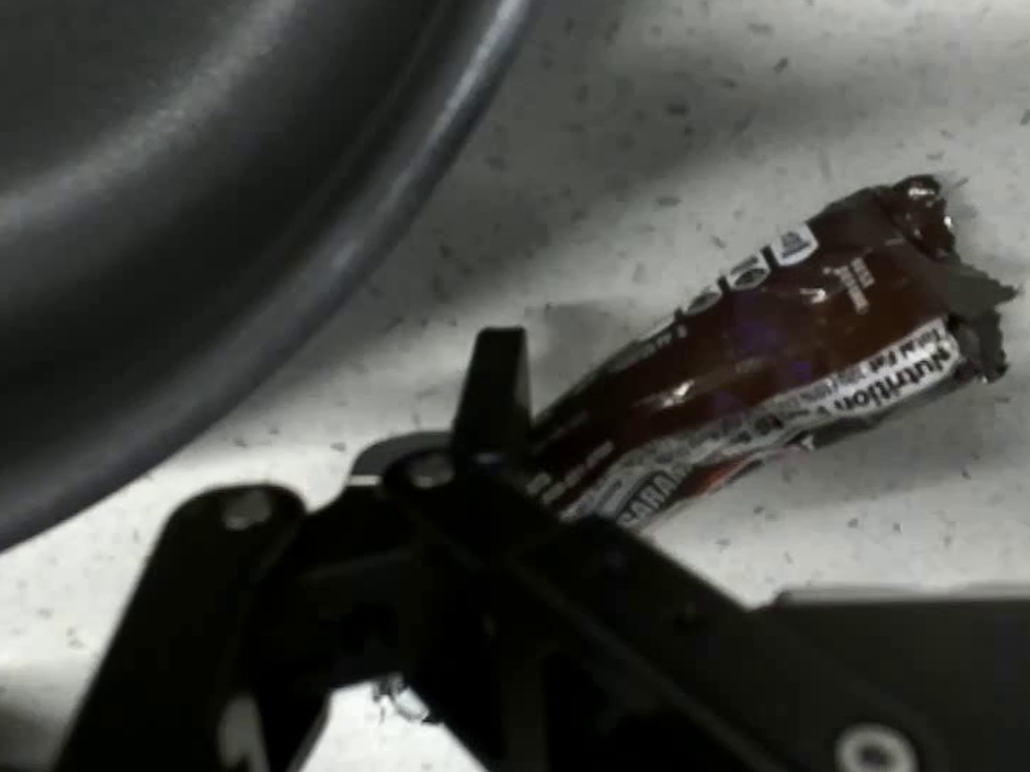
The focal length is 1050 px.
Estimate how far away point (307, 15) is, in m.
0.149
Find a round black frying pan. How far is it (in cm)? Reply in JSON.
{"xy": [111, 2], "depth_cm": 15.2}
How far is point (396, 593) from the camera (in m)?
0.107
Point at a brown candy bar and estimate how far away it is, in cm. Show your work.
Location: (843, 327)
Edges: (723, 275), (794, 448)
Apparent span = √((794 − 723)² + (448 − 275)²) = 187 px
Physical span ≈ 3.0 cm
Depth = focal length × physical span / apparent span = 1050 × 3.0 / 187 = 16.8 cm
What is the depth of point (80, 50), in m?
0.154
